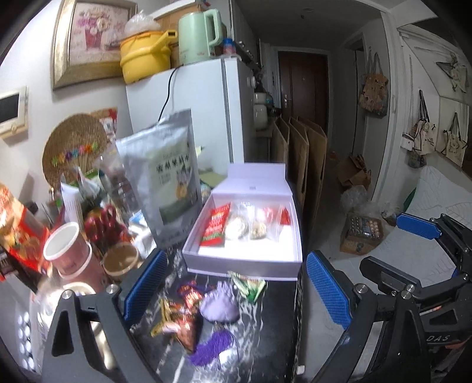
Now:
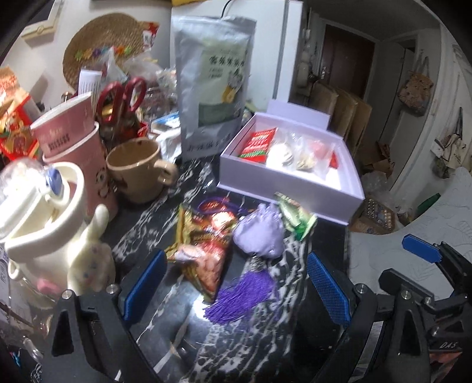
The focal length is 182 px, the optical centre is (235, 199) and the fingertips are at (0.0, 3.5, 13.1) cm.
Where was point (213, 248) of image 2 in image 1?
[185, 322]
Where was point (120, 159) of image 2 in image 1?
[113, 264]
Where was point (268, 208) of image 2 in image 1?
[223, 286]
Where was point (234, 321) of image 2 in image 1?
[209, 363]
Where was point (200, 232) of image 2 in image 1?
[175, 313]
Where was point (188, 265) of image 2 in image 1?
[172, 333]
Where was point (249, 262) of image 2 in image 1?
[213, 325]
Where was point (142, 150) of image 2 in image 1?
[127, 254]
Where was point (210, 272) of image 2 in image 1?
[186, 337]
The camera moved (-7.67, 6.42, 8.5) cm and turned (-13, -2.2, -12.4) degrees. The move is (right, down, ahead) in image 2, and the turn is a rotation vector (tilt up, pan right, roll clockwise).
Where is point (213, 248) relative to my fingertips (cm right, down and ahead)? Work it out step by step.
Same point in image 1: (185, 322)
Lens distortion: too large to triangulate
Depth: about 16.8 cm
Right of the camera: about -2.1 cm
Down from the camera: about 4.7 cm
From the fingertips = (right, down, depth) - fingertips = (-2.1, 4.7, 16.8) - (0.0, 3.5, 13.1) = (-2.1, 1.2, 3.7) cm
Would closing now pinch that exact spot? no
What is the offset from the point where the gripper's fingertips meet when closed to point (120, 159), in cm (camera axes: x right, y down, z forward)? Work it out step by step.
Same point in image 1: (113, 264)
Lens distortion: too large to triangulate
Depth: about 23.6 cm
Right of the camera: about -17.8 cm
Down from the camera: about -6.2 cm
From the fingertips = (right, down, depth) - fingertips = (-17.8, -6.2, 23.6) - (0.0, 3.5, 13.1) = (-17.8, -9.7, 10.5) cm
Would closing now pinch that exact spot? no
